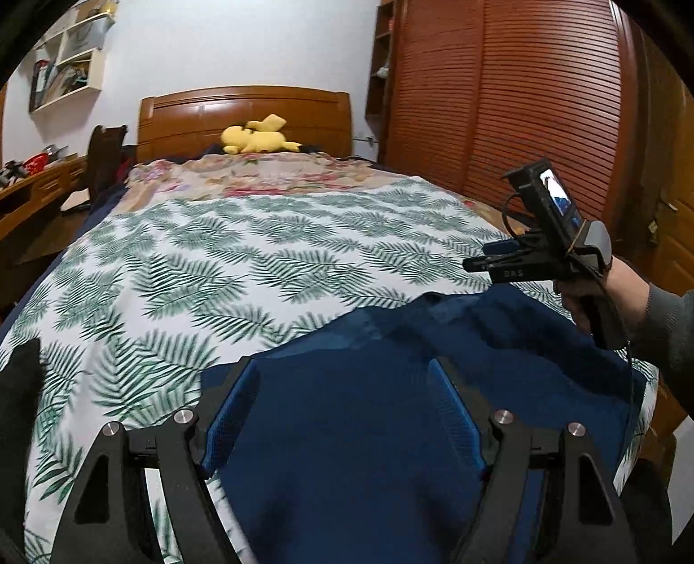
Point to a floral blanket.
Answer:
(261, 174)

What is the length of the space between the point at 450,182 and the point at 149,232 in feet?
3.918

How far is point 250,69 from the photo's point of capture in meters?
1.302

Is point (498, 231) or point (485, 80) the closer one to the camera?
point (498, 231)

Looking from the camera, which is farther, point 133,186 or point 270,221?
point 133,186

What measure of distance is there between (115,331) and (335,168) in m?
1.301

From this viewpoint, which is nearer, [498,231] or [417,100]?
[498,231]

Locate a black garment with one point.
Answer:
[14,416]

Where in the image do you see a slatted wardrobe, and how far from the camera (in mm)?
(507, 102), 777 mm

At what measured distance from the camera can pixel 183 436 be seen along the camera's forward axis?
0.061 m

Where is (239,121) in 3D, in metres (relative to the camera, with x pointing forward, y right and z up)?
(1.384, -0.641, 0.972)

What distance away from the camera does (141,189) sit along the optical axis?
2.791 ft

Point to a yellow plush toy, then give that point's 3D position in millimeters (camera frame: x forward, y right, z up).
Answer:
(256,140), at (1327, -492, 780)

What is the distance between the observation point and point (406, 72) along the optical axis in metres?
1.246

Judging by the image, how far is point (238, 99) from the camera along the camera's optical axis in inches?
52.47

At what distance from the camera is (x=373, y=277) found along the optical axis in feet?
1.463

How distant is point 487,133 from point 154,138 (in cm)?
173.0

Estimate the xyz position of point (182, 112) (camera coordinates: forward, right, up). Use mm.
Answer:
(1201, -967, 1018)

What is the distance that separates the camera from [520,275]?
0.241m

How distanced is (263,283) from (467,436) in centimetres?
36.7

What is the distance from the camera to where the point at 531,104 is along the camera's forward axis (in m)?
0.687

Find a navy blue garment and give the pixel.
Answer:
(350, 439)
